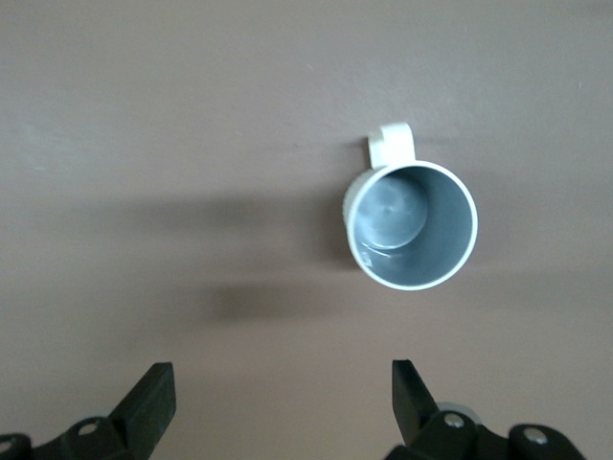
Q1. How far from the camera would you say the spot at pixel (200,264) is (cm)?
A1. Estimated at 33 cm.

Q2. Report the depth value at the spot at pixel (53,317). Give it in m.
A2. Roughly 0.34 m from the viewpoint.

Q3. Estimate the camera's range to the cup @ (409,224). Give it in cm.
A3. 30 cm or so.

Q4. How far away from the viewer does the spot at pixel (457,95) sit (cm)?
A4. The spot at pixel (457,95) sits about 29 cm away.

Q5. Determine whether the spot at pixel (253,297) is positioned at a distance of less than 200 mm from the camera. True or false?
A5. false

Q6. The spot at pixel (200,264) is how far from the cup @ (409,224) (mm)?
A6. My estimate is 182 mm.

